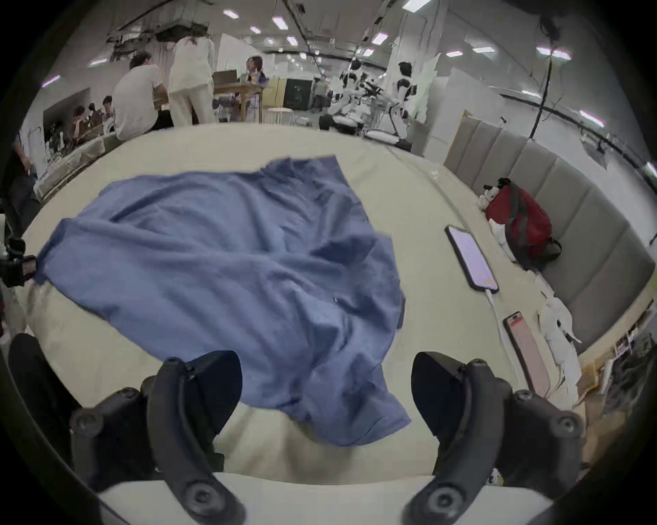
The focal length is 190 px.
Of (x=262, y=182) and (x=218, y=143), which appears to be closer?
(x=262, y=182)

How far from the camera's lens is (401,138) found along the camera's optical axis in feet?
7.706

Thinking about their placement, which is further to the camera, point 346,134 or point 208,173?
point 346,134

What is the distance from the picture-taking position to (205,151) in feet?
1.432

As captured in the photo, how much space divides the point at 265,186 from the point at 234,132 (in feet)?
1.929

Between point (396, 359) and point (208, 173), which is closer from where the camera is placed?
point (396, 359)

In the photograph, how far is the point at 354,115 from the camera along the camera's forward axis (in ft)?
10.370

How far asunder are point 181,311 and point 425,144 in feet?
10.992

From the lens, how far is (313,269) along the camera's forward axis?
198 mm

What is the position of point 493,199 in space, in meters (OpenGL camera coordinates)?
(0.551, 0.210, -0.474)

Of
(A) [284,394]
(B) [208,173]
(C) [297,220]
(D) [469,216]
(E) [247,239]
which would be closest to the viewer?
(A) [284,394]

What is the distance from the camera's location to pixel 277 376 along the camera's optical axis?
13.3cm

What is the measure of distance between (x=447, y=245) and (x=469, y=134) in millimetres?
843

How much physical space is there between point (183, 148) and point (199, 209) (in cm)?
46.3

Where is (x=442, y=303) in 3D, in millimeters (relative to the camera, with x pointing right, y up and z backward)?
(148, -53, -221)

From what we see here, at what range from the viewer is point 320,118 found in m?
2.868

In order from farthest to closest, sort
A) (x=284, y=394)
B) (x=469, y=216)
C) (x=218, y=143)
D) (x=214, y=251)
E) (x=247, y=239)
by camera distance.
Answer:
(x=218, y=143) > (x=469, y=216) > (x=247, y=239) > (x=214, y=251) > (x=284, y=394)

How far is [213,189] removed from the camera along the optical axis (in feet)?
0.952

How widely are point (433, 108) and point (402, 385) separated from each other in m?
3.509

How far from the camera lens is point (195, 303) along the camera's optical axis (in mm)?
150

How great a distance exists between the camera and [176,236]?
0.653 ft

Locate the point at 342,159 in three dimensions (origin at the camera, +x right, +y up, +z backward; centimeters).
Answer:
(4.1, 30.2, -51.7)

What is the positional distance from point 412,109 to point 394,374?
3509 mm
